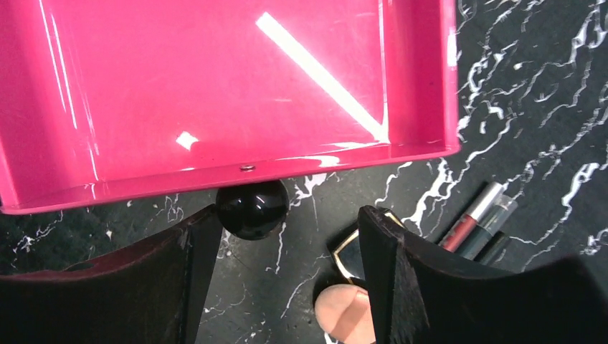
[request] To push the small black compact at (x=349, y=256) toward the gripper, which side of it should your hand go on, right or left, as seen from the camera?
[reply] right
[request] If someone wants the gripper to touch the small black compact at (x=349, y=256), which way, right or left, should they move it in the camera's view?
[reply] right
